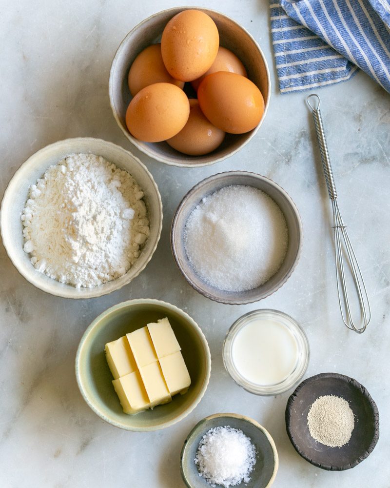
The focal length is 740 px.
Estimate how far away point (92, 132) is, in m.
0.634
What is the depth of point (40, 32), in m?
0.634
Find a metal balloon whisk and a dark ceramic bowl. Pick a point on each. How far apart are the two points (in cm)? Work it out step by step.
Metal balloon whisk: pixel (341, 240), depth ≈ 63.8 cm
Dark ceramic bowl: pixel (360, 430), depth ≈ 62.3 cm
Gap across the image ≈ 16.0 cm
Depth gap = 63.8 - 62.3 = 1.5 cm
Straight-line distance = √(gap across the image² + depth gap²) = √(16.0² + 1.5²) = 16.1 cm
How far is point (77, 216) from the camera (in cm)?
56.7
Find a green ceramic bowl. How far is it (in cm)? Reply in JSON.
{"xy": [103, 376], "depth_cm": 61.7}
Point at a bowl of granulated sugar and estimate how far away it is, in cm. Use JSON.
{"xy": [237, 236], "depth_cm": 58.3}
